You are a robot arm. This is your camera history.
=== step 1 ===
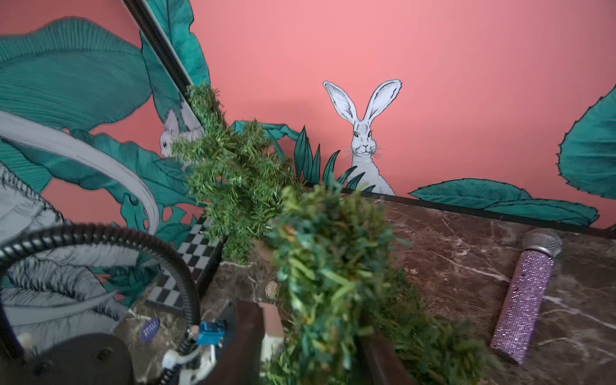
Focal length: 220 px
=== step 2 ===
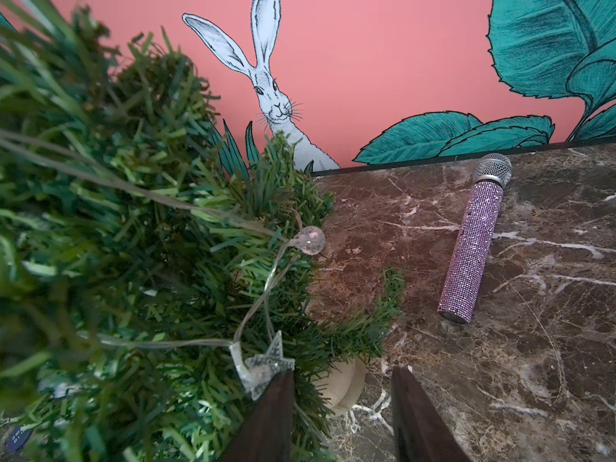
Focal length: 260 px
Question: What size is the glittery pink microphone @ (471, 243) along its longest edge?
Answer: 22.8 centimeters

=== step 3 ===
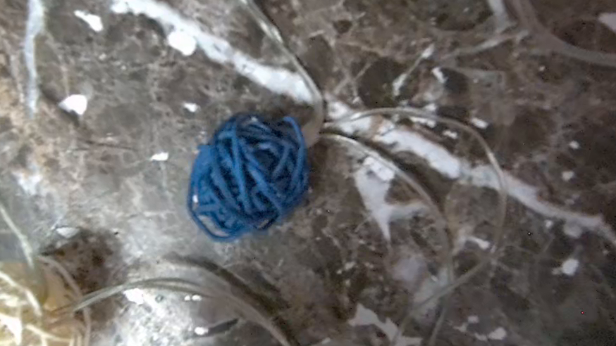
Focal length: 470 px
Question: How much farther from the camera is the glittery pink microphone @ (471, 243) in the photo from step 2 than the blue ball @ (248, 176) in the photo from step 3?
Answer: 21.2 centimeters

